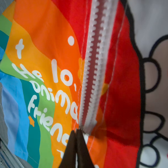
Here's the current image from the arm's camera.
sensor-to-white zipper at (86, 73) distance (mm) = 83
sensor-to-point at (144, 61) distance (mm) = 79
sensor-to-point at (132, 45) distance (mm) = 78
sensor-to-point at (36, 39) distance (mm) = 91
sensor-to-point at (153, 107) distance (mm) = 86
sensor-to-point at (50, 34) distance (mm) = 87
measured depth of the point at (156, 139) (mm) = 90
